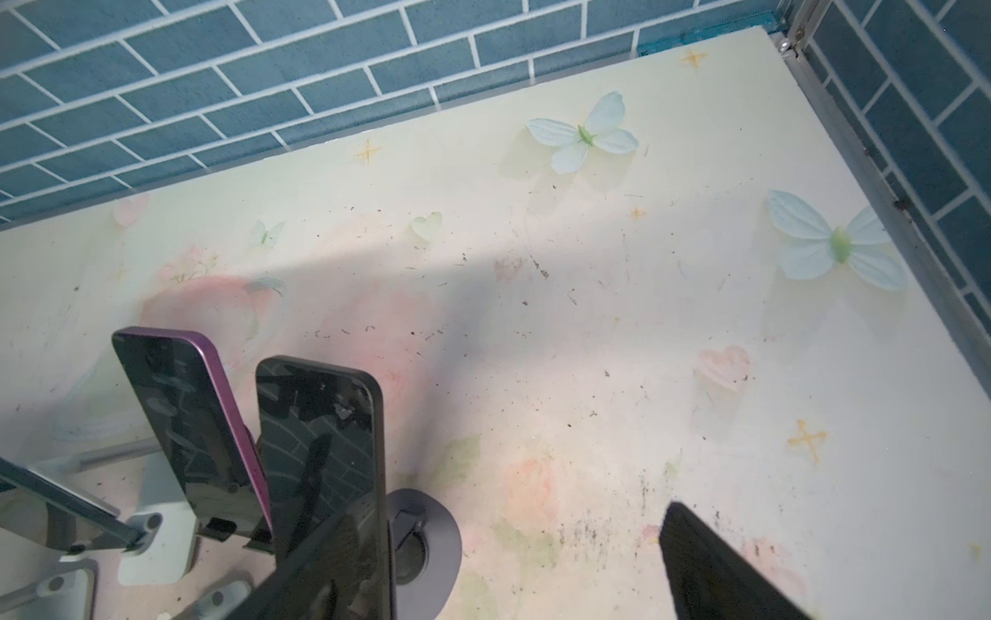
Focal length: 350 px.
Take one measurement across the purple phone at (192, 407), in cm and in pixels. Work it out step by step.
Real size ≈ 14.7 cm
Opposite edges: (155, 328), (251, 533)
Size in the image = √((251 − 155)² + (533 − 328)²) = 226 px
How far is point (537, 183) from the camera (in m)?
0.365
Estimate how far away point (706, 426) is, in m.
0.260
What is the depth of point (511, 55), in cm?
39.7
